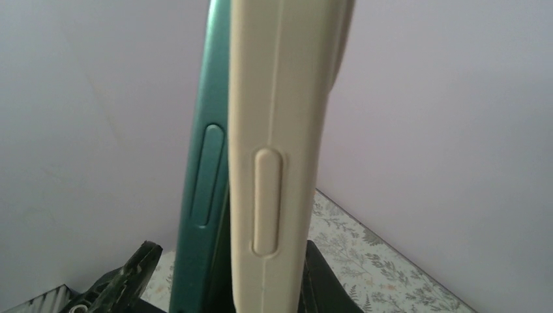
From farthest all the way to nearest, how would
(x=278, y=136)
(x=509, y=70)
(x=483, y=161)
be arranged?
(x=483, y=161) > (x=509, y=70) > (x=278, y=136)

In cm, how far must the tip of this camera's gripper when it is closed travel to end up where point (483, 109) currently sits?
35.0

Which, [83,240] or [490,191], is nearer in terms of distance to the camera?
[490,191]

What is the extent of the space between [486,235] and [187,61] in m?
0.677

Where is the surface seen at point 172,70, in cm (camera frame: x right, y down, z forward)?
(-25.1, -21.2, 66.4)

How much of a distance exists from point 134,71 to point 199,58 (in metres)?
0.150

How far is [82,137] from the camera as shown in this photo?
63.1cm

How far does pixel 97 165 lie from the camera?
66.7 centimetres

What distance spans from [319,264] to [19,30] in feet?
2.358

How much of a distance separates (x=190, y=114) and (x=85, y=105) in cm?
22.6

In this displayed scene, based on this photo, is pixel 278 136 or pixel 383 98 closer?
pixel 278 136

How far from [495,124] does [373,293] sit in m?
0.372

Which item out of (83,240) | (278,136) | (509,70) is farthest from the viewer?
(83,240)

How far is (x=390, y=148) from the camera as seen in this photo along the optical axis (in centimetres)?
50.0

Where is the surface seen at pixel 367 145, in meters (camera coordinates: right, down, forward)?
(0.179, -0.028, 0.557)

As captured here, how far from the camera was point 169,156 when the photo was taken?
73.7 cm

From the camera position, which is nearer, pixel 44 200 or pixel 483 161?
pixel 483 161

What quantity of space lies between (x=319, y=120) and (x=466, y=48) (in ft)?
1.207

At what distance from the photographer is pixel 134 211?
0.748 meters

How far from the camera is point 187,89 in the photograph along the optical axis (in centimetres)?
69.5

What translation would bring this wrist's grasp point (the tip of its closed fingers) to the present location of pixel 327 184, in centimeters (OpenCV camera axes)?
(13.8, 3.7, 69.9)

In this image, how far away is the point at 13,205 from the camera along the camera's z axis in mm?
620

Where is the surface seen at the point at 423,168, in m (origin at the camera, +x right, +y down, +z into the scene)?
(0.235, 0.015, 0.450)

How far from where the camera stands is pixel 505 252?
376 mm

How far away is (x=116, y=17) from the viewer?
0.579 meters

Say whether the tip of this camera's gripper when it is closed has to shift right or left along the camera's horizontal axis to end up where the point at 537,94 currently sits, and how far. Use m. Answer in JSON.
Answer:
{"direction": "right", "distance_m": 0.258}

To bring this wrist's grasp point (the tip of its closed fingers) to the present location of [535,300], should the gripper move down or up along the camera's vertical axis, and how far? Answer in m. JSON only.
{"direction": "down", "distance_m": 0.152}
